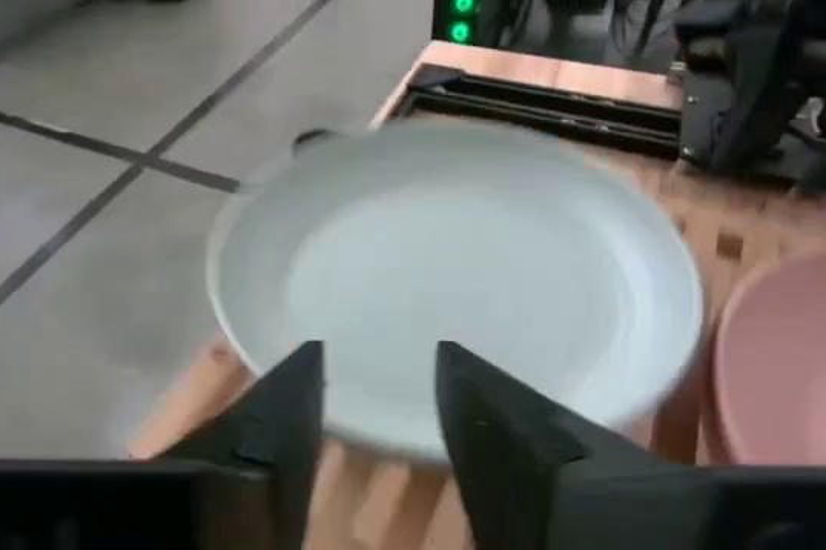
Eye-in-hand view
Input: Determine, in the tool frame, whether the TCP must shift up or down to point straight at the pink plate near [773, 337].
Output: down
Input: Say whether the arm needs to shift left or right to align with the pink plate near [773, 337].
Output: right
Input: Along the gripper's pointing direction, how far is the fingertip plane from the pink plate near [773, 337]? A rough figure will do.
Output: approx. 0.09 m
